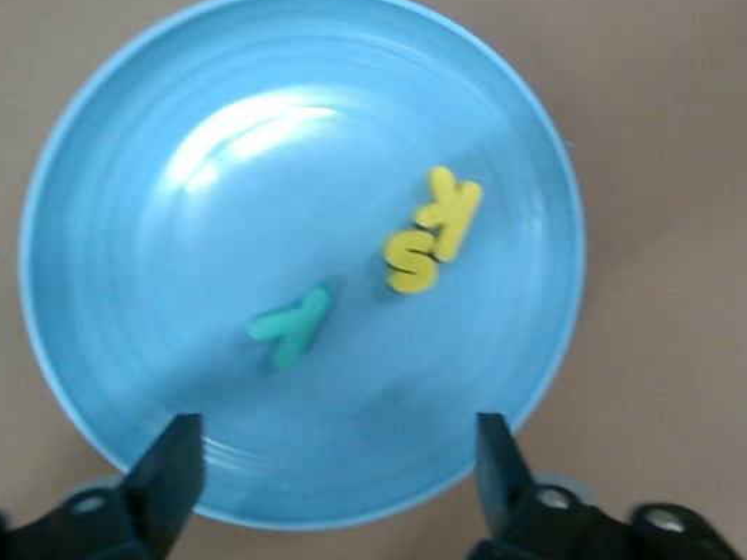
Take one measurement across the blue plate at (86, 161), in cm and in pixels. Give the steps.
Physical span ≈ 19.7 cm
Opposite edges: (62, 116), (544, 393)
Span in pixels = √((544 − 62)² + (393 − 116)²) = 556 px
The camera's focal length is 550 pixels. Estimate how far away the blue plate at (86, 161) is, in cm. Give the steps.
Depth = focal length × physical span / span in pixels = 550 × 19.7 / 556 = 19.5 cm
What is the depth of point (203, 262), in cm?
20.5
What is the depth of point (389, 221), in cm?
21.5
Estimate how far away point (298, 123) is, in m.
0.205
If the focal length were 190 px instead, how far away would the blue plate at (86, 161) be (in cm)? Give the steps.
Depth = focal length × physical span / span in pixels = 190 × 19.7 / 556 = 6.7 cm
